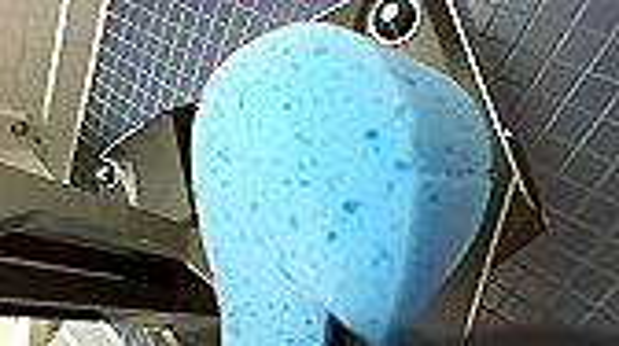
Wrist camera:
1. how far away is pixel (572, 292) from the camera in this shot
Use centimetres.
53.5
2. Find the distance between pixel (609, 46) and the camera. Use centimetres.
47.9
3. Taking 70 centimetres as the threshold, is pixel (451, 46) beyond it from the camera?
No
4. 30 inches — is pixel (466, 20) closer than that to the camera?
Yes
